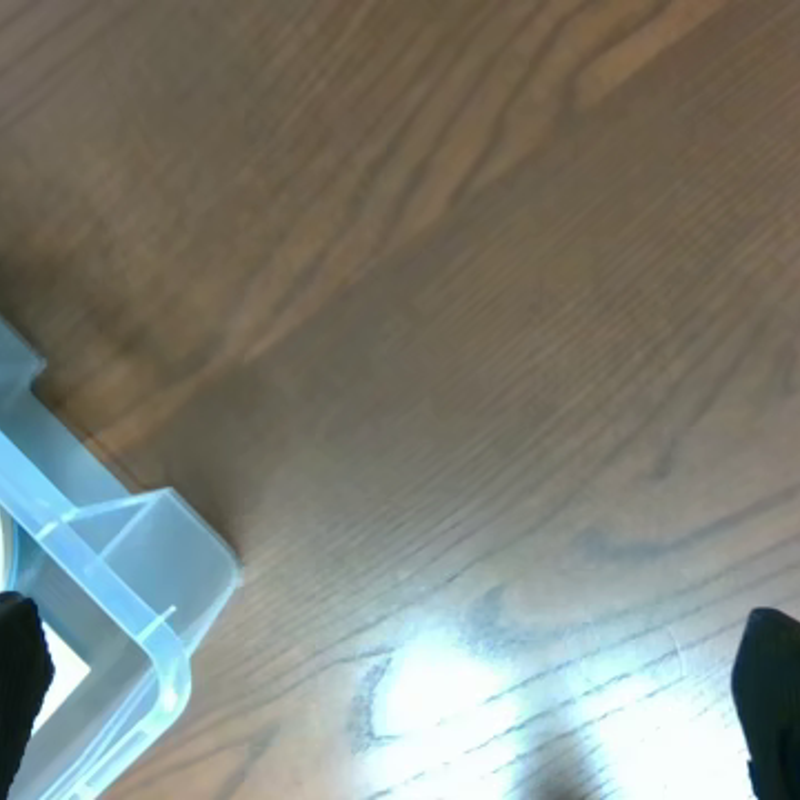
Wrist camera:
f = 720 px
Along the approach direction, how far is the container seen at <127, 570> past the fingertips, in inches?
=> Looks like 7.4 inches.
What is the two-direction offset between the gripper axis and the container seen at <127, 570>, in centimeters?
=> You'd move 11.4 centimeters left and 13.2 centimeters down.
